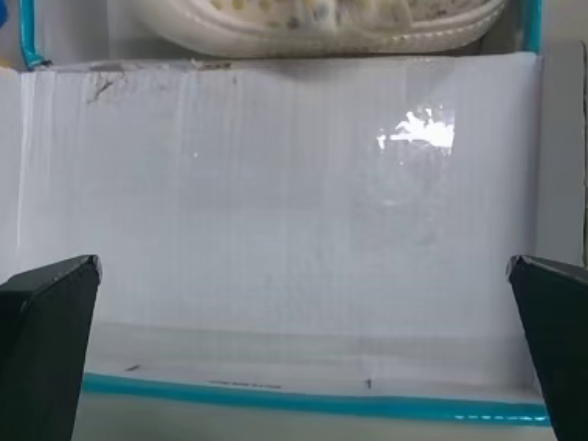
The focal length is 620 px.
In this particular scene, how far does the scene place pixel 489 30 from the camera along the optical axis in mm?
235

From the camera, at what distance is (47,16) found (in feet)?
0.849

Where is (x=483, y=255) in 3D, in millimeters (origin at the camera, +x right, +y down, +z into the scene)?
(65, 12, 214)

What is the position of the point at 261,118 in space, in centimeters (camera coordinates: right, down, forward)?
(-1.2, -3.8, 23.0)

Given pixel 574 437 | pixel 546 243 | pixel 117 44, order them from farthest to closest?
pixel 117 44, pixel 546 243, pixel 574 437

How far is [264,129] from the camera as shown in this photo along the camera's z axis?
9.02 inches

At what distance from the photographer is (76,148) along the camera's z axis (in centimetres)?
24.0

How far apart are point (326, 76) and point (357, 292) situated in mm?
80

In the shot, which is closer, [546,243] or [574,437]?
[574,437]

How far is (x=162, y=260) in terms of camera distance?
0.227 meters

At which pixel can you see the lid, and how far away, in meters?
(256, 216), 0.225 meters

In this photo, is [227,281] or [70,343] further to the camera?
[227,281]

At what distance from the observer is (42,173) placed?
24.3 cm

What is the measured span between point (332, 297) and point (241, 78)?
0.089 m

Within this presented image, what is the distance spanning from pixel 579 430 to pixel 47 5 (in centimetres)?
25.7

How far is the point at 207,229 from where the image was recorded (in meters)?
0.226

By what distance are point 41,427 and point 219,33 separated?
0.579ft

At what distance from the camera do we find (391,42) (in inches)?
8.74
